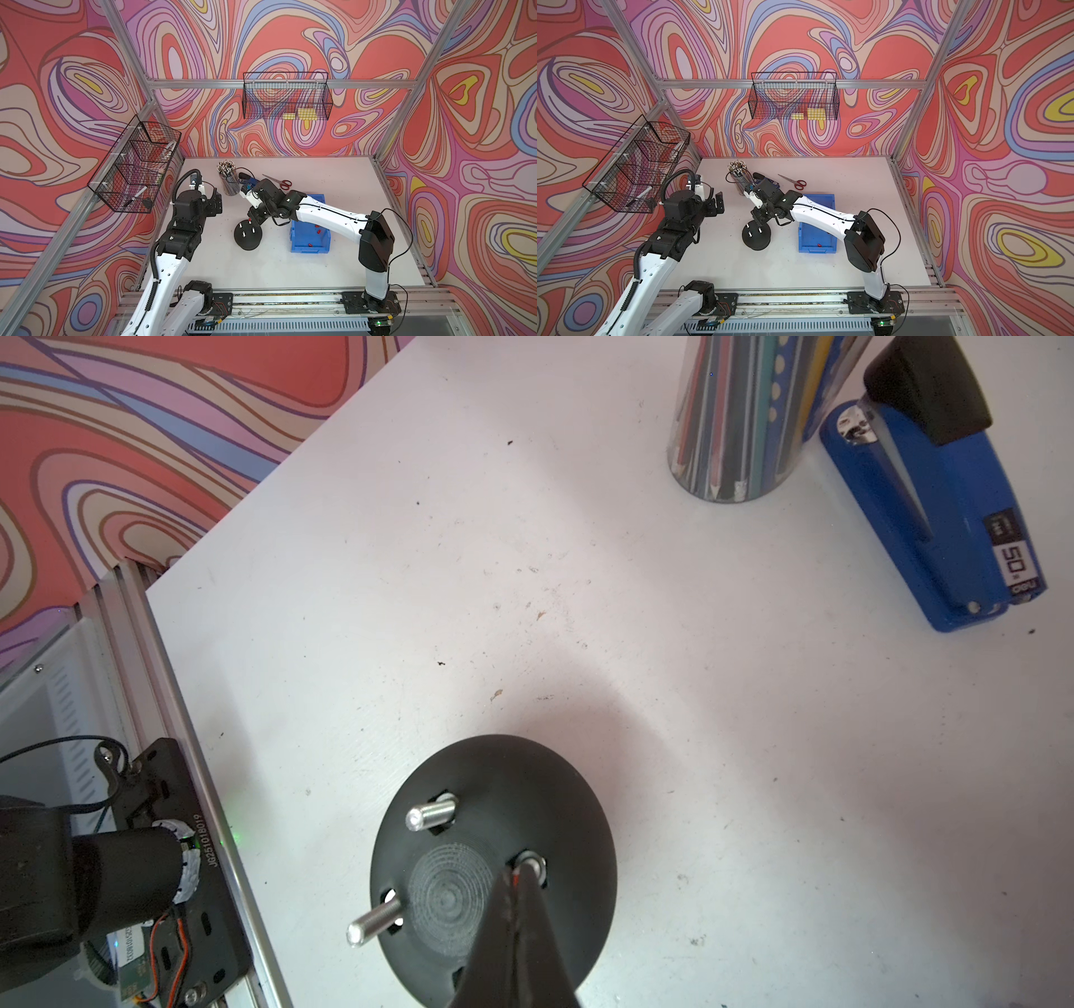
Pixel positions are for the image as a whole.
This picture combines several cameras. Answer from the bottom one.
(1) The blue stapler at (941, 527) within 40 centimeters of the fingers' ends?
Solution: yep
(2) Would moving the gripper 7.2 centimeters in its pointing direction leave it still before the protruding screws at (429, 816)?
Solution: nope
(3) Which direction and how far sideways to align the fingertips with the protruding screws at (429, 816) (centimetres)? A rough figure will do.
Solution: left: 3
